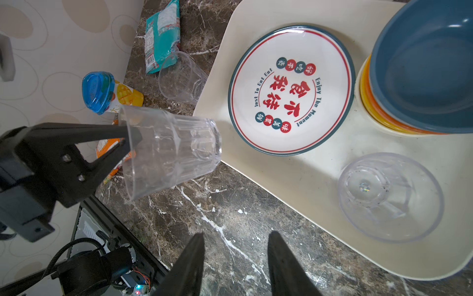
To aim the arm at the bowl at [421, 67], jog it 18.6 cm right and 8.0 cm up.
In the left-right direction, the white plate at [291, 88] is displaced from the claw by 9.7 cm right.
To be level with the bowl at [421, 67], the gripper must still advance 11.7 cm.
Moving straight along its axis, the tool tip reaches the level of the white plate at [291, 88] after 23.0 cm.
